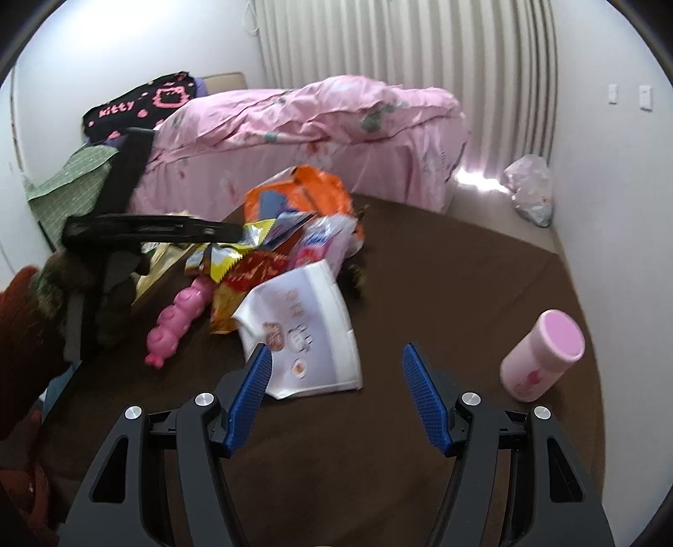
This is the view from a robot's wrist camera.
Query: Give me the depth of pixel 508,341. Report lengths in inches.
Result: around 8.2 in
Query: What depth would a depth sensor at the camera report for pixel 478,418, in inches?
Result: around 2.5 in
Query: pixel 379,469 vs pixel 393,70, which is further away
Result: pixel 393,70
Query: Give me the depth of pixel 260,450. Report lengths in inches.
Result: around 5.7 in
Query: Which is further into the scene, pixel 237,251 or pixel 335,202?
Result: pixel 335,202
